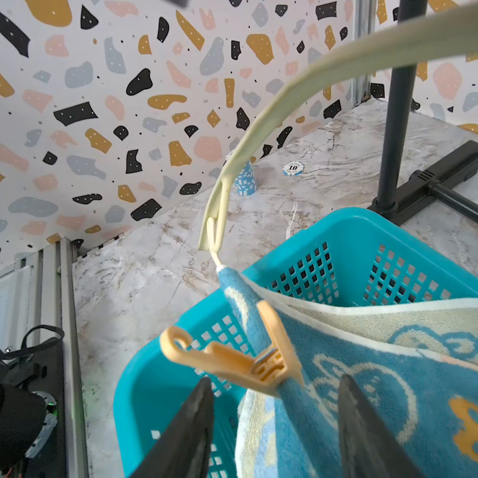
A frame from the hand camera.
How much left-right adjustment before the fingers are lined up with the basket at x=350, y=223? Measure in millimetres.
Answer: Roughly 72 millimetres to the right.
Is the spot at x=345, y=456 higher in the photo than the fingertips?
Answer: No.
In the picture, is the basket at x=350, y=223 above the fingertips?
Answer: Yes.
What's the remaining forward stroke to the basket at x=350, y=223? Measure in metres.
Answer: Approx. 0.183 metres.
